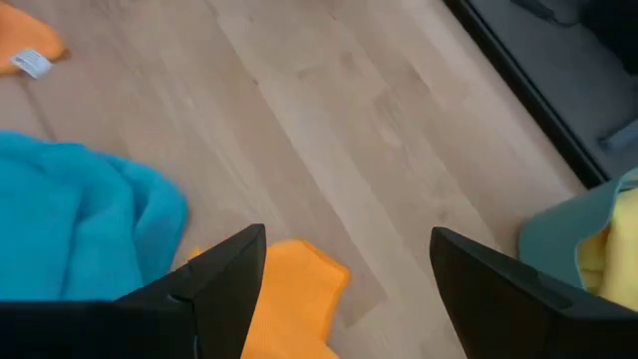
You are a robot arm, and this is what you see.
Relative to the end effector, the yellow towel at x=608, y=252 falls on the right.
Relative to the end effector, the orange towel at x=25, y=34 falls on the left.
Relative to the end effector, the white label at x=34, y=64 falls on the left.
